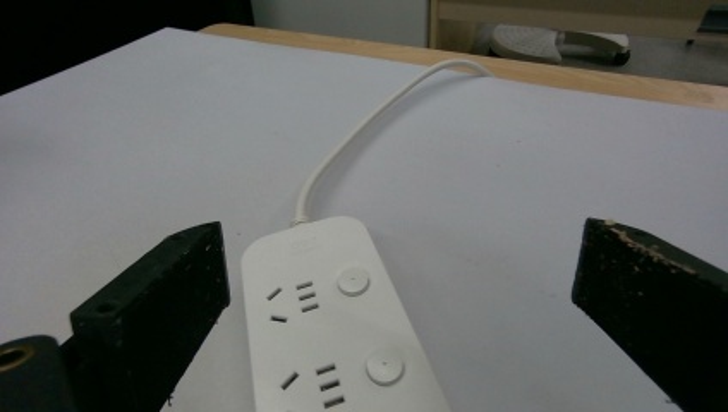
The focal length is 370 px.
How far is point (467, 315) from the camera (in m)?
0.19
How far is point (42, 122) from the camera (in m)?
0.38
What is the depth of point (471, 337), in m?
0.18
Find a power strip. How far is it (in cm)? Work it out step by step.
Location: (344, 327)
Opposite edges: (247, 329), (404, 312)
Apparent size = sqrt((404 - 247)^2 + (329 - 312)^2) = 158 px
Real size: about 6.8 cm
Distance from the camera = focal length * real size / apparent size = 370 * 6.8 / 158 = 15.9 cm
